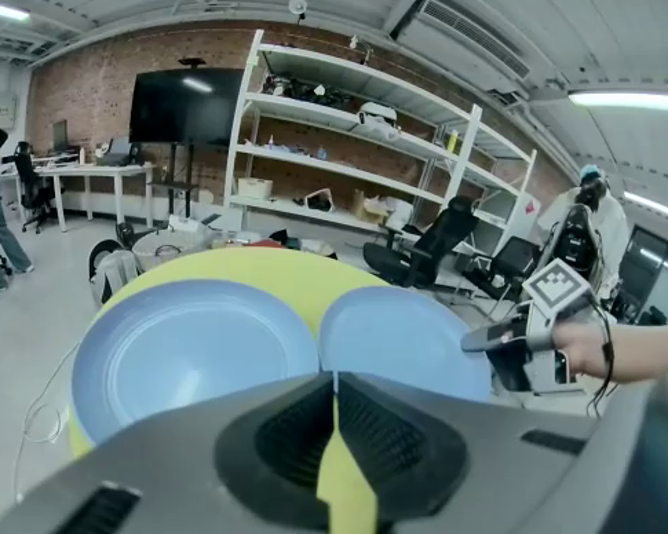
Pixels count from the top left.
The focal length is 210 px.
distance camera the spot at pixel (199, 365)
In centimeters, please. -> I'd say 19.2cm.
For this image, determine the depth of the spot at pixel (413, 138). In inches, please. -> It's roughly 59.9in from the lens.
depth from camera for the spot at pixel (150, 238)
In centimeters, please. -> Approximately 111.8cm.
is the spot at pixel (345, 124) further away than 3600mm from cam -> no
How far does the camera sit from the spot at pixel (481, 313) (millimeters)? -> Estimated at 2099mm.
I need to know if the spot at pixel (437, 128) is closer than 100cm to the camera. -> no
